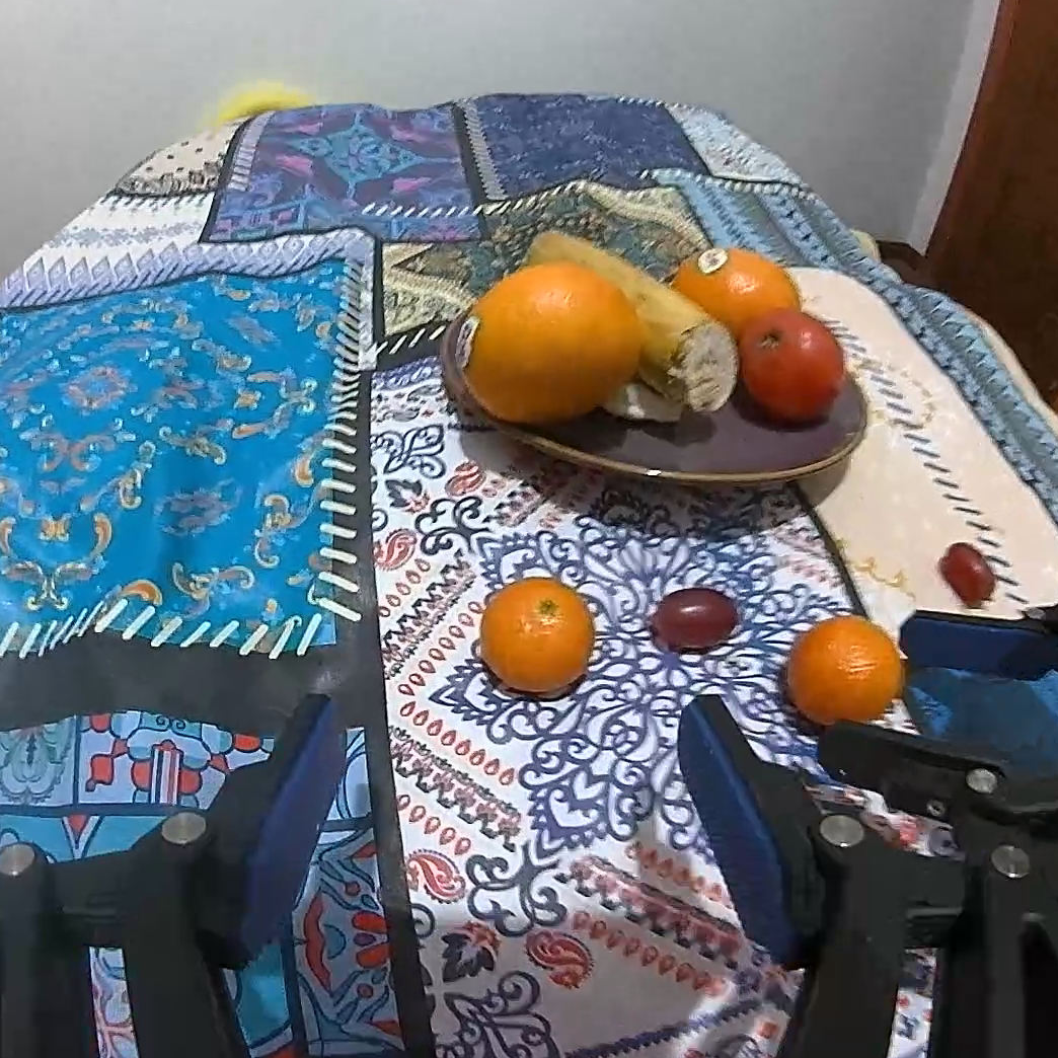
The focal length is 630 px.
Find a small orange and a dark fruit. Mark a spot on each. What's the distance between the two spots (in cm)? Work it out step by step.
Small orange: pixel (536, 639), depth ≈ 16.9 cm
Dark fruit: pixel (693, 616), depth ≈ 18.8 cm
Offset in the image plane ≈ 5.0 cm
Depth offset = 18.8 − 16.9 = 1.9 cm
Distance = √(offset in the image plane² + depth offset²) = √(5.0² + 1.9²) = 5.3 cm
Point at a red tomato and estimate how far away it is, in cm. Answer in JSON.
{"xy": [795, 374], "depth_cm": 22.6}
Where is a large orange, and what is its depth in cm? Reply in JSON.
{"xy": [552, 337], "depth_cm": 18.4}
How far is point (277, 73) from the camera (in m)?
0.88
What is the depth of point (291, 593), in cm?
19.9
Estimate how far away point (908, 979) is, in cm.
11.6
